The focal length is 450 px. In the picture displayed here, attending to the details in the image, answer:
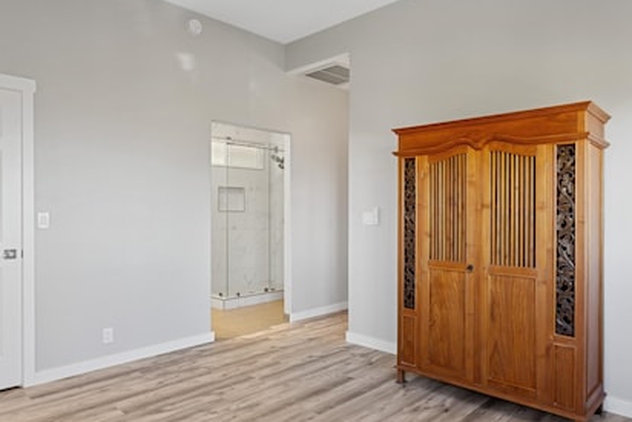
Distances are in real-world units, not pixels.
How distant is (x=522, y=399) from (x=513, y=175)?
54.1 inches

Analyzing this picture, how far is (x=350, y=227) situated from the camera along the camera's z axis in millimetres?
4418

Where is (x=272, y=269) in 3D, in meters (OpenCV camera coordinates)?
(-0.62, 0.87, 6.80)

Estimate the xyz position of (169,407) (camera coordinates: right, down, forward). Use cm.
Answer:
(-95, 129, 304)

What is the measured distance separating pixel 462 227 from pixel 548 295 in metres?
0.68

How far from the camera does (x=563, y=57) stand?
9.79 ft

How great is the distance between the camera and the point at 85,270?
377 centimetres

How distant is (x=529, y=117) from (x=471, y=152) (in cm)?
42

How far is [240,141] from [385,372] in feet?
13.6

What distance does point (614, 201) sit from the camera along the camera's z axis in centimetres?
273

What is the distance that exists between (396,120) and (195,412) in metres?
2.81

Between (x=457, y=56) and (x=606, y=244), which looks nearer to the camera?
(x=606, y=244)

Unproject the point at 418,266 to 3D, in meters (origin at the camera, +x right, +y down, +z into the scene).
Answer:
(0.75, 0.40, 3.23)

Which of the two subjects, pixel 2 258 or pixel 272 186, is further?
pixel 272 186

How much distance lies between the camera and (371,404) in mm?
2992

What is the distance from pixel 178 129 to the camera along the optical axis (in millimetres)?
4326

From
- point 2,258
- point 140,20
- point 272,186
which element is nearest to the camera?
point 2,258

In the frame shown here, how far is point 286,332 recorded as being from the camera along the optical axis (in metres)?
4.80

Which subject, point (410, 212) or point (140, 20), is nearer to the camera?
point (410, 212)

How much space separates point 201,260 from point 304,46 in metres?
2.51

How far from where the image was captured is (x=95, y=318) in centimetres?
382

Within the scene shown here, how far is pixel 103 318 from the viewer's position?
3.85m

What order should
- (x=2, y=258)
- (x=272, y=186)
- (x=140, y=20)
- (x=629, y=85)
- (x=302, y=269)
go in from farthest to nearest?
(x=272, y=186), (x=302, y=269), (x=140, y=20), (x=2, y=258), (x=629, y=85)
